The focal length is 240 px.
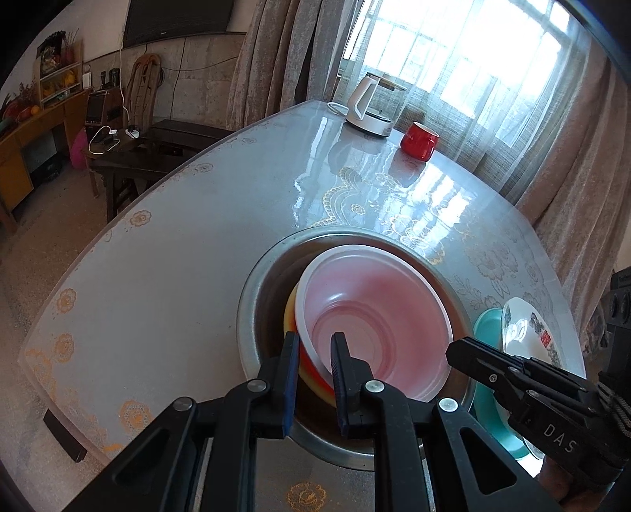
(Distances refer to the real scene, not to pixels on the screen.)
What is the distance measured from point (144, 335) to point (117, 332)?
0.027 meters

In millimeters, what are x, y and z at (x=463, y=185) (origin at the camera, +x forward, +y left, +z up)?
(554, -422, 252)

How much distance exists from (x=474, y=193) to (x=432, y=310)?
58.8cm

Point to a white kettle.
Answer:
[373,106]

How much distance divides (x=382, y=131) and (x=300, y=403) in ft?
2.127

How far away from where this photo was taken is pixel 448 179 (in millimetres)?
536

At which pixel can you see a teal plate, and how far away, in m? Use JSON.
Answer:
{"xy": [487, 327], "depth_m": 0.240}

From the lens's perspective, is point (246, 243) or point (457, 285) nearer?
point (246, 243)

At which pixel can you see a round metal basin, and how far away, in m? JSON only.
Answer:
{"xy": [252, 292], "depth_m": 0.137}

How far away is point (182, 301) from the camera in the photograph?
0.571 ft

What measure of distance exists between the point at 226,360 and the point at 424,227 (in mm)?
321

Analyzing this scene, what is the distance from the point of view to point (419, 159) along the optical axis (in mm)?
536

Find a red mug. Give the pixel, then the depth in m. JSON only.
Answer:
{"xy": [420, 140], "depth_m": 0.494}

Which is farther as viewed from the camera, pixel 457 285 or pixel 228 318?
pixel 457 285

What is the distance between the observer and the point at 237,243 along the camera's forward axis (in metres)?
0.224

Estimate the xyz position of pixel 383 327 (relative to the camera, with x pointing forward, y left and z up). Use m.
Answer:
(0.188, -0.057, -0.043)

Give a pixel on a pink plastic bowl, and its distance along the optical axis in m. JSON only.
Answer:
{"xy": [379, 315], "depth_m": 0.190}

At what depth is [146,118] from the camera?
40.98 inches

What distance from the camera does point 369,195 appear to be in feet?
1.130

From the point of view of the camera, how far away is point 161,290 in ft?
0.570

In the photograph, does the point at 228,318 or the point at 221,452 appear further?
the point at 228,318

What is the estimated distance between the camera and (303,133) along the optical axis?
0.438 meters
